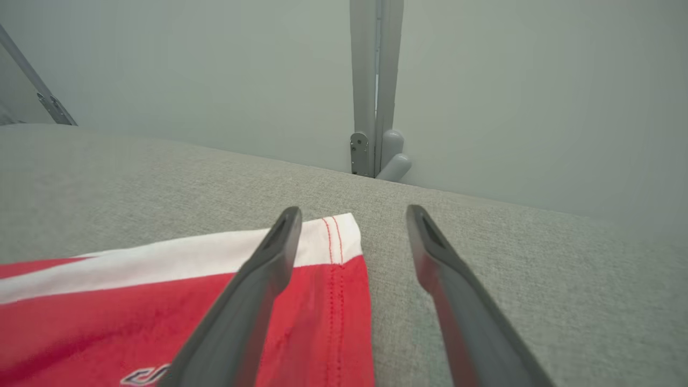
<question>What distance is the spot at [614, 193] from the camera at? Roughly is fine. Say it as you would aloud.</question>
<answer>Thirty-seven centimetres</answer>
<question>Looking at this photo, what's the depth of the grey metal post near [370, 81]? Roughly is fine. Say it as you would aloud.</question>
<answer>Thirty-nine centimetres</answer>
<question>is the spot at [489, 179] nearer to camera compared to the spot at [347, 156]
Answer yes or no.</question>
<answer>Yes</answer>
